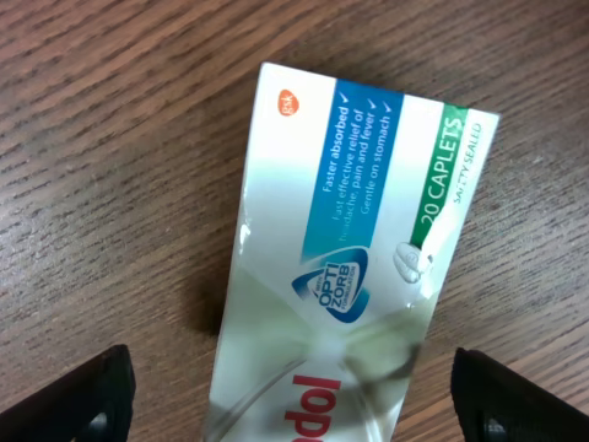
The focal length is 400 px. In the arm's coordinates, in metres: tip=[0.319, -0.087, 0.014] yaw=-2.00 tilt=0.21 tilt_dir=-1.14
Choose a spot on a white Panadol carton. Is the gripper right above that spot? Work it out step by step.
White Panadol carton: pixel (368, 154)
Where the gripper would land: (301, 363)
Gap right in the image ≈ 0.013 m
Gap up in the image ≈ 0.050 m
Image right, in the arm's axes = (cos(yaw), sin(yaw)) = (cos(-2.00), sin(-2.00)) = (-0.416, -0.909)
Image up, in the arm's axes = (-sin(yaw), cos(yaw)) = (0.909, -0.416)
Move = gap right · image right + gap up · image up = 0.013 · (-0.416, -0.909) + 0.050 · (0.909, -0.416) = (0.040, -0.033) m
Goal = tip + move = (0.319, -0.087) + (0.040, -0.033) = (0.359, -0.120) m
Length of the move = √(0.040² + (-0.033)²) = 0.052 m
Lined up (within 0.02 m)? 0.052 ≥ 0.02, so no
